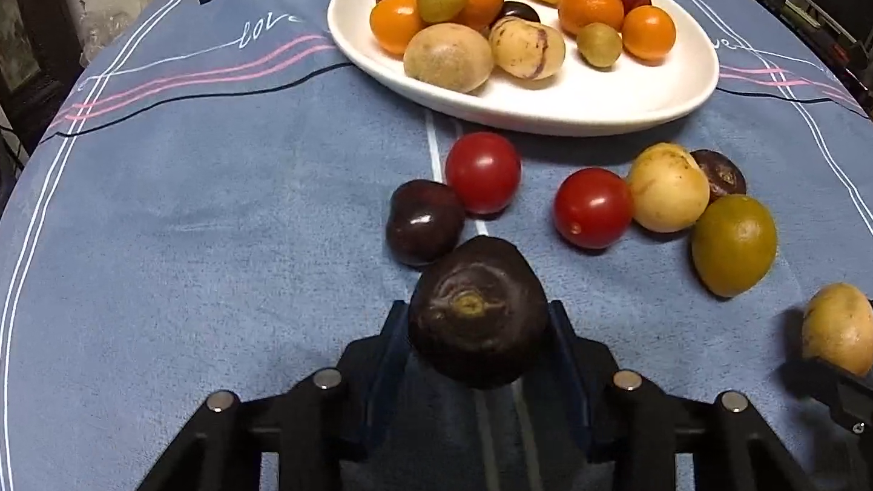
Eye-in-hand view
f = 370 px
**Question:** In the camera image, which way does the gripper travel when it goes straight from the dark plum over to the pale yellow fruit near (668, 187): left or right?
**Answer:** Right.

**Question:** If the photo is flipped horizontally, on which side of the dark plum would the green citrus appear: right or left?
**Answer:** Left.

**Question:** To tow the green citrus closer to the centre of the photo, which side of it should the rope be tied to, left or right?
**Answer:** Left.

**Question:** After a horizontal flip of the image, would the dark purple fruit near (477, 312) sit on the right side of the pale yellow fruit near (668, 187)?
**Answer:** Yes.

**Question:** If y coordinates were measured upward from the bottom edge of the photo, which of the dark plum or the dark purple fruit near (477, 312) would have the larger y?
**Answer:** The dark plum.

